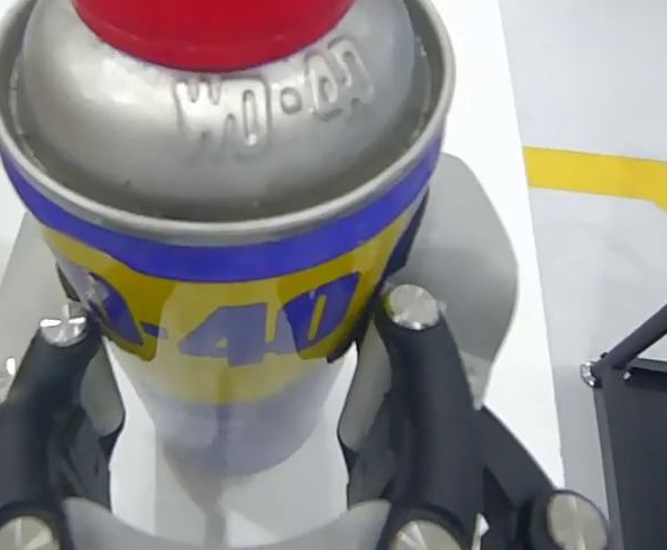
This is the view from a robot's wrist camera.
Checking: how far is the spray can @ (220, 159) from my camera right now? 0.058 m
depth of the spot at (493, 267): 0.104 m
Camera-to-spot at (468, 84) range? 0.280 m
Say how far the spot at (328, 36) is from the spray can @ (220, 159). 0.019 m
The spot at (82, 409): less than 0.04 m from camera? no
